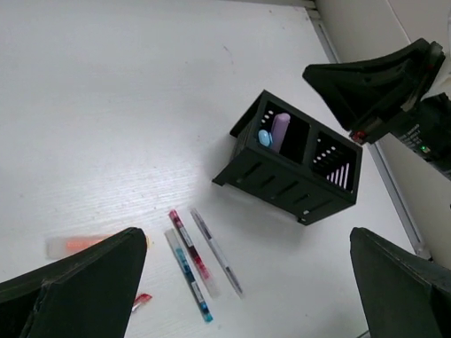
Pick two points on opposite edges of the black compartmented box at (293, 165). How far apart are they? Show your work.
True size ~ 14.8 cm
Edges: (275, 205), (315, 120)
Apparent size = sqrt((315 - 275)**2 + (205 - 120)**2) = 94 px
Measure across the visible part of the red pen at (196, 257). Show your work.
True size ~ 14.0 cm
Edges: (172, 210), (216, 296)
Apparent size = sqrt((216 - 172)**2 + (296 - 210)**2) = 97 px
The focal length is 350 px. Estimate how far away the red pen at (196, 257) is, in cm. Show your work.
Distance = focal length * true size / apparent size = 350 * 14.0 / 97 = 50.5 cm
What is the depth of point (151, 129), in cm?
53.8
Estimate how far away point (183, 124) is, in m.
0.57
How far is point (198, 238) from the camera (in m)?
0.52
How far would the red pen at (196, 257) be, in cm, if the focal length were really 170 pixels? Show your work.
Distance = focal length * true size / apparent size = 170 * 14.0 / 97 = 24.5 cm
